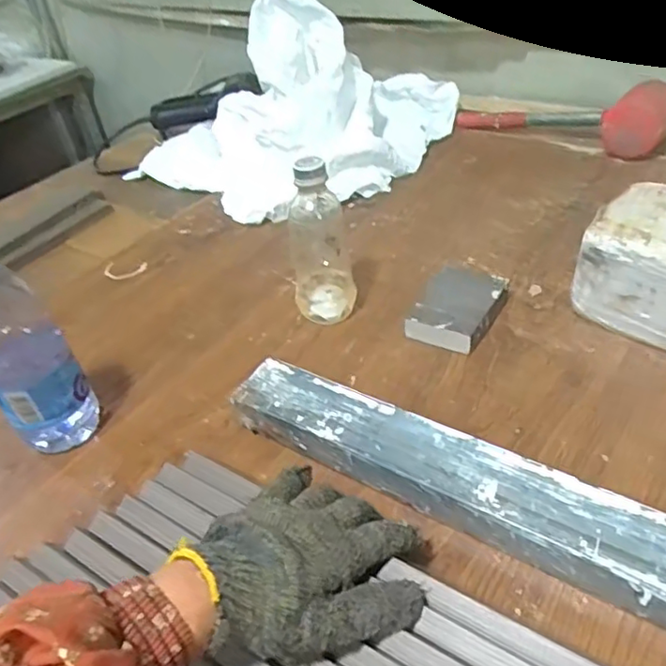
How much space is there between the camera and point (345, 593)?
1.081 feet

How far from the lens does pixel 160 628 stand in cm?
27.7

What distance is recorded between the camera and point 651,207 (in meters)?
0.557

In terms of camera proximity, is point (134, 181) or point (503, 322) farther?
point (134, 181)

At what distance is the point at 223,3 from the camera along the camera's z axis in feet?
4.283

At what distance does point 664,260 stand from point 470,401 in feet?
0.651

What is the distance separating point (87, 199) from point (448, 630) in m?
0.825

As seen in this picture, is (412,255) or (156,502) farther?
(412,255)

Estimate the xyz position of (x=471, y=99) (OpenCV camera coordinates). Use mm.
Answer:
(247, -416, 1109)

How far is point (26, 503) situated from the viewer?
509mm

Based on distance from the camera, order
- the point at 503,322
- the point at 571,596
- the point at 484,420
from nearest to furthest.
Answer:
1. the point at 571,596
2. the point at 484,420
3. the point at 503,322

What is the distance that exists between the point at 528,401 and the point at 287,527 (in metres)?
0.271

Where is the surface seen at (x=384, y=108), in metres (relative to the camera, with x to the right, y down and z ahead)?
(0.084, -0.370, 1.023)

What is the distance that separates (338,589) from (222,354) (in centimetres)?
33.7

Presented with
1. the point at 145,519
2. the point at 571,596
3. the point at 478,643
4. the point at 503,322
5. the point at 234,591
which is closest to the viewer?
the point at 234,591

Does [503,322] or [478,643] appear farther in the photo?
[503,322]

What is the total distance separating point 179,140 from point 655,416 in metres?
0.866

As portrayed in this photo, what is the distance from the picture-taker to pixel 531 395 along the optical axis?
534 millimetres

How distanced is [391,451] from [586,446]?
16.1 cm

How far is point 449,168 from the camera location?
0.908 metres

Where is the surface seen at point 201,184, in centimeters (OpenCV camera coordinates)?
(-20.1, -22.6, 94.2)

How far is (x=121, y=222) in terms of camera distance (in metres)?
0.885

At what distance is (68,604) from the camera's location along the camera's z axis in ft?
0.856
